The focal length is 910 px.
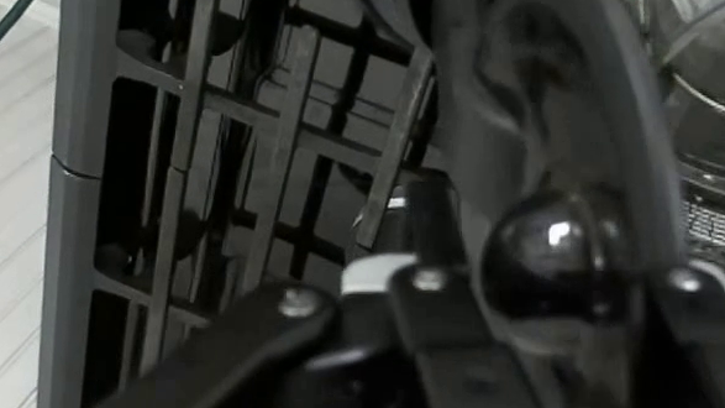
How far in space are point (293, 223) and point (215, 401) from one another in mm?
394

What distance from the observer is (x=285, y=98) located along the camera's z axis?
41.2 cm

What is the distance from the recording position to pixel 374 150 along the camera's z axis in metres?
0.429

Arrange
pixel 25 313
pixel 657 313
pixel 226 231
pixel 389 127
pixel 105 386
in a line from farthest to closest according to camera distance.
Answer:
pixel 25 313 → pixel 105 386 → pixel 226 231 → pixel 389 127 → pixel 657 313

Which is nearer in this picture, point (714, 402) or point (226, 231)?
point (714, 402)

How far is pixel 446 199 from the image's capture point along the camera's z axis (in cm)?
15.9

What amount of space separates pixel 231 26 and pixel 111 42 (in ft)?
0.196

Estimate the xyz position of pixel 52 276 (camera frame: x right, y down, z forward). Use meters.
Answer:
(-0.184, 0.042, 0.537)

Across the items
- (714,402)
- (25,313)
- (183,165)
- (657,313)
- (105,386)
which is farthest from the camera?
(25,313)

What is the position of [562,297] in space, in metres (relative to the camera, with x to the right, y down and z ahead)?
(0.029, 0.013, 0.134)

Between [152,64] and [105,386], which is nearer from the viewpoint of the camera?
[152,64]

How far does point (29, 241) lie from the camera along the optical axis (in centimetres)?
103.8

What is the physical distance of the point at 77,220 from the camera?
1.658 feet

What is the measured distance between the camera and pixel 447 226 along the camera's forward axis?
0.485 feet

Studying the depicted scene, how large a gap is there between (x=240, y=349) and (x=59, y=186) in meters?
0.413

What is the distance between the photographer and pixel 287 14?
43.8 cm

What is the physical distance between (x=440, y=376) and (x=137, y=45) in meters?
0.373

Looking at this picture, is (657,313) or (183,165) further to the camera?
(183,165)

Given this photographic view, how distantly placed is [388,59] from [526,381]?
345 millimetres

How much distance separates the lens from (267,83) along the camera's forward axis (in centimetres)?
44.5

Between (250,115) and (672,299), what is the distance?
1.080ft

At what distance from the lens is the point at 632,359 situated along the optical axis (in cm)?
12.8

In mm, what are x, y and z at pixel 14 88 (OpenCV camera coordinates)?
(-479, -159, 1227)
